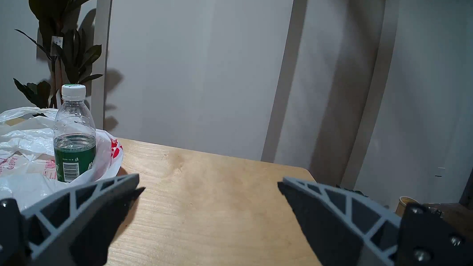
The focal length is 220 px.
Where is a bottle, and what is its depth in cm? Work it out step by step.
Pixel: (74, 127)
Edge pixels: (53, 133), (95, 132)
Size in the image = √((95 − 53)² + (133 − 132)²) = 42 px
True size ≈ 5.8 cm
Distance = focal length × true size / size in the image = 220 × 5.8 / 42 = 30.4 cm
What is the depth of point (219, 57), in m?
1.449
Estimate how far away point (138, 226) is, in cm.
30.9
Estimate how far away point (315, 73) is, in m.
1.631
